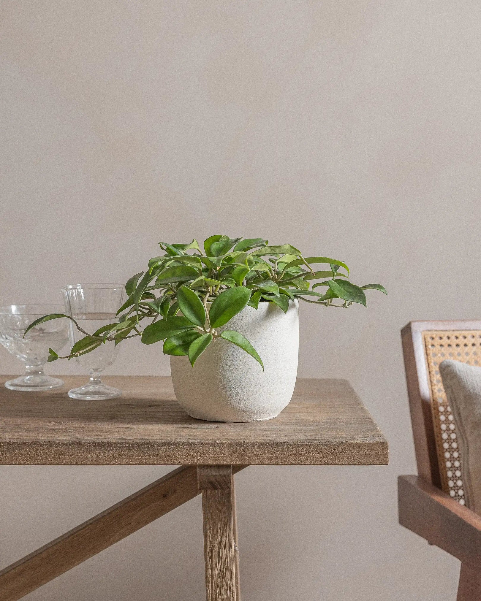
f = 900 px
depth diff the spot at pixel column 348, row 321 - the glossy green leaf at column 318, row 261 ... 51.4 cm
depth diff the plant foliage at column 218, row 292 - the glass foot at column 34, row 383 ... -24.4 cm
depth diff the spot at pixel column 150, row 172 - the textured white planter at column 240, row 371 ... 55.6 cm
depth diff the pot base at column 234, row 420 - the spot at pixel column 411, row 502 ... -21.6 cm
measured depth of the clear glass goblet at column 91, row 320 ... 123.7 cm
